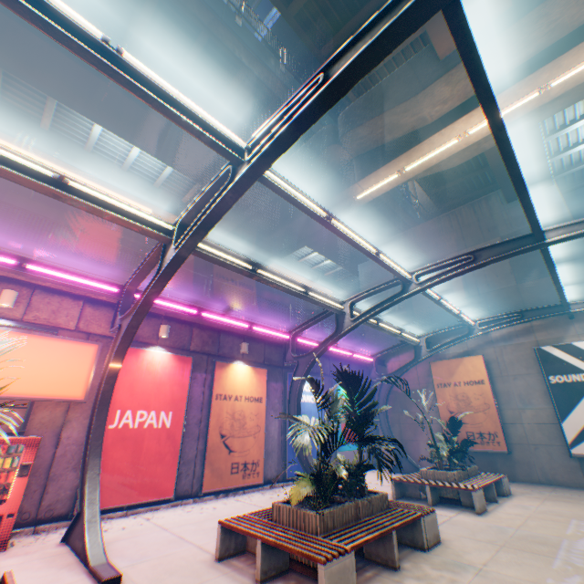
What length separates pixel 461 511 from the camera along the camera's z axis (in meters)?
8.48

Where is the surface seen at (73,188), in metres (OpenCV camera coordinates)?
(-4.46, -2.11, 5.95)

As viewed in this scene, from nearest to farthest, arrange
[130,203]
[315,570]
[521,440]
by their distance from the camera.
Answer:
[315,570] < [521,440] < [130,203]

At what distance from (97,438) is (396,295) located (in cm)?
962

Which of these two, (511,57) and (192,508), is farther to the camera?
(511,57)

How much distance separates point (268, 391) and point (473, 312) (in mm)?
12148

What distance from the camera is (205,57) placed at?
1171cm

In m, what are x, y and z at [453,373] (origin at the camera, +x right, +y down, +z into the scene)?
(8.54, 4.31, 15.40)

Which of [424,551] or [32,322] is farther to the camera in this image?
[32,322]

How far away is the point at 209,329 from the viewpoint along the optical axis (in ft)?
38.5

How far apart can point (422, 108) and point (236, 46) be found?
302 inches

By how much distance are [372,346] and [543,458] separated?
984 centimetres

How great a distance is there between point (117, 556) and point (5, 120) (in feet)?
56.7

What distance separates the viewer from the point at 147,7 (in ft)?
32.8

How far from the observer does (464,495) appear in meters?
9.04

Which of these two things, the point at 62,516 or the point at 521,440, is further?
the point at 521,440

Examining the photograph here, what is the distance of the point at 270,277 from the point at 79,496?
6967mm

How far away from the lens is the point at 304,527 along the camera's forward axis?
512 cm

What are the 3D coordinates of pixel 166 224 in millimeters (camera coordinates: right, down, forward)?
(-2971, -1588, 6914)

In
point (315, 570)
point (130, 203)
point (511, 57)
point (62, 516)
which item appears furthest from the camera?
point (130, 203)

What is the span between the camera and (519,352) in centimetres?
1440

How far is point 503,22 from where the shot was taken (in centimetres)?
884

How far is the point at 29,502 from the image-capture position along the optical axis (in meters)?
6.98
